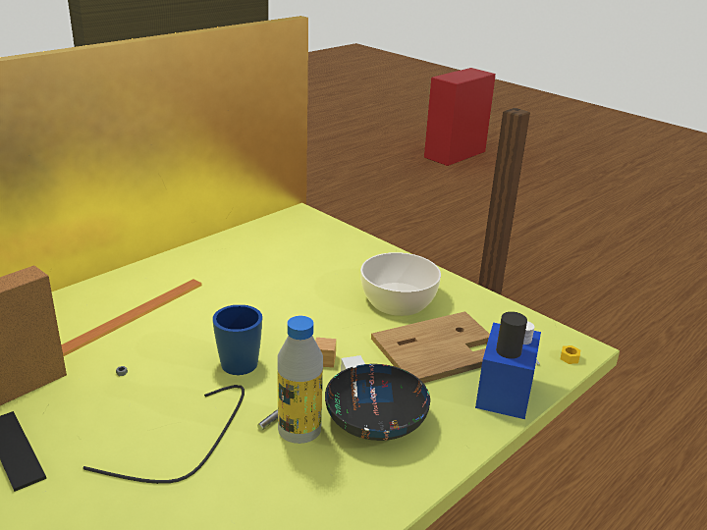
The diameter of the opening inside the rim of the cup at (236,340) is 5.6 centimetres.
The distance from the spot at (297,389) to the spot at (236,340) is 15.1 centimetres.
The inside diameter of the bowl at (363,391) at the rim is 12.6 centimetres.
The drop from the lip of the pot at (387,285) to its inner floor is 4.8 centimetres.
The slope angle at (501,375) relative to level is 90 deg.
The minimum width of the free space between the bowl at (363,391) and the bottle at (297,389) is 0.6 centimetres.
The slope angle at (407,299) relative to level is 83 deg.
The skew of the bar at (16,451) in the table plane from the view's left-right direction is 53 deg.
